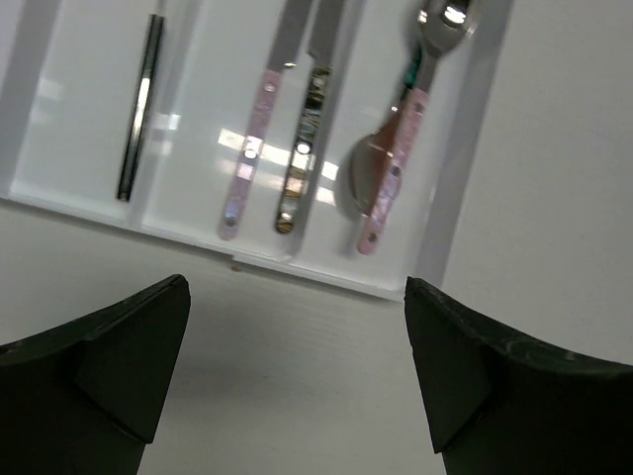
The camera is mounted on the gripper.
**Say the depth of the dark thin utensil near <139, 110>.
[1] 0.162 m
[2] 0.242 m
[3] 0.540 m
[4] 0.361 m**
2

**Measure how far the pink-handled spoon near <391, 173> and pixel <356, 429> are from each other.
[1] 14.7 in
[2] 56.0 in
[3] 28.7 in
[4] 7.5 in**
4

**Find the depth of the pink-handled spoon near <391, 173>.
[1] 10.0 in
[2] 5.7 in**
1

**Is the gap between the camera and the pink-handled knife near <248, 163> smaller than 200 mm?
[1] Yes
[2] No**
2

